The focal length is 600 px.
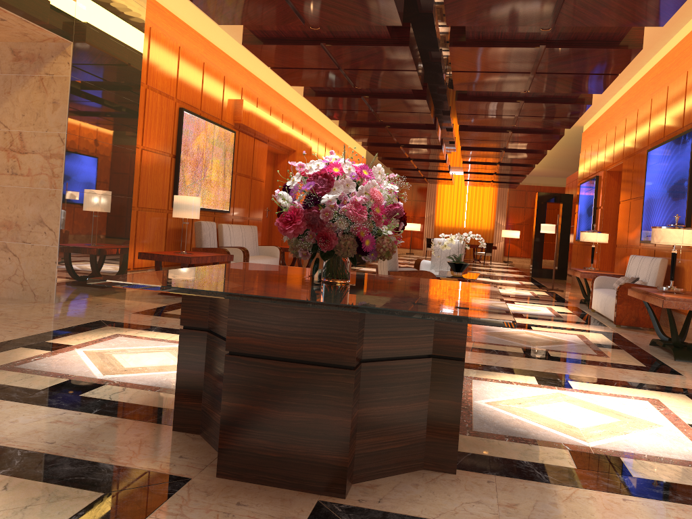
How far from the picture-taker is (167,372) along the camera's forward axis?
3.87m

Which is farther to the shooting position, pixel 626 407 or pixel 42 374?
pixel 626 407

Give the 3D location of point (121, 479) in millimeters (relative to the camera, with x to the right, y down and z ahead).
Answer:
(-850, 922, 2264)

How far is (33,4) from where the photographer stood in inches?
223

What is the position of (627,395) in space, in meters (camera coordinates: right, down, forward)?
(1.95, 1.11, 4.15)

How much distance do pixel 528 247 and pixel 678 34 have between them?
68.1 feet

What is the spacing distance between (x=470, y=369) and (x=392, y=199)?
89.1 inches

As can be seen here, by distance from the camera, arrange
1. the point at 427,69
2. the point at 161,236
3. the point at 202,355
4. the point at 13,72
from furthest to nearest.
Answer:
the point at 427,69 > the point at 161,236 > the point at 13,72 > the point at 202,355

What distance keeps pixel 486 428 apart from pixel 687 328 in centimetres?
412

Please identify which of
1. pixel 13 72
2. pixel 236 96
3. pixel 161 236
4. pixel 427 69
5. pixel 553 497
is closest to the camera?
pixel 553 497

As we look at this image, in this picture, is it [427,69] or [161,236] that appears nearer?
[161,236]

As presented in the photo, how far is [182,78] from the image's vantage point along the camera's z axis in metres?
8.70

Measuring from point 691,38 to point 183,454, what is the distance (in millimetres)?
8347

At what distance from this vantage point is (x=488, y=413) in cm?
347

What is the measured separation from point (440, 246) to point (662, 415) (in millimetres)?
4892

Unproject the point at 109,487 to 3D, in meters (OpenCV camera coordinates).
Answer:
(-0.87, 0.92, 2.19)

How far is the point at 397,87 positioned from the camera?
9402 millimetres

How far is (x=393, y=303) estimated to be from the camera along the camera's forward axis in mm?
2217

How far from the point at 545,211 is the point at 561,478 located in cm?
1575

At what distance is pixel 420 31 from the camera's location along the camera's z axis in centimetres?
933

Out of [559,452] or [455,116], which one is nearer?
[559,452]

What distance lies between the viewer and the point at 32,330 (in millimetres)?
4827

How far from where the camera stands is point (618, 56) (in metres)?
7.07
